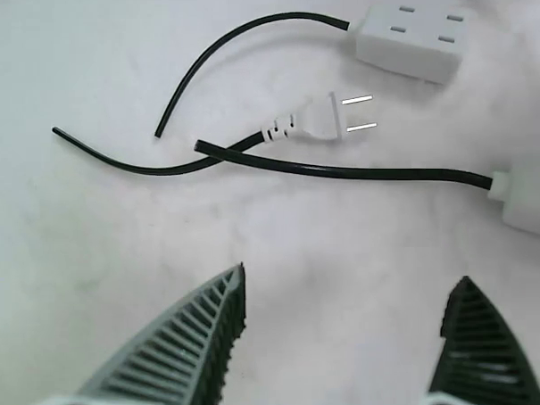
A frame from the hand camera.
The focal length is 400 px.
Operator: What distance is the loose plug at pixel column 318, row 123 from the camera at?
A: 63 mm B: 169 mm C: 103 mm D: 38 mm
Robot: B
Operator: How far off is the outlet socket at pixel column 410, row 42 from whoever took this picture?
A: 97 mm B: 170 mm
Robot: B
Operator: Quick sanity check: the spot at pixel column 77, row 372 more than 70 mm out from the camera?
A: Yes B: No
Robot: A
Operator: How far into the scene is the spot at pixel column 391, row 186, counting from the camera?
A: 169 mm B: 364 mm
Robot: A
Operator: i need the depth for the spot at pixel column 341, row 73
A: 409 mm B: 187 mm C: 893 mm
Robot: B
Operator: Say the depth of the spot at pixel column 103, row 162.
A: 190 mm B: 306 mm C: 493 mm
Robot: A
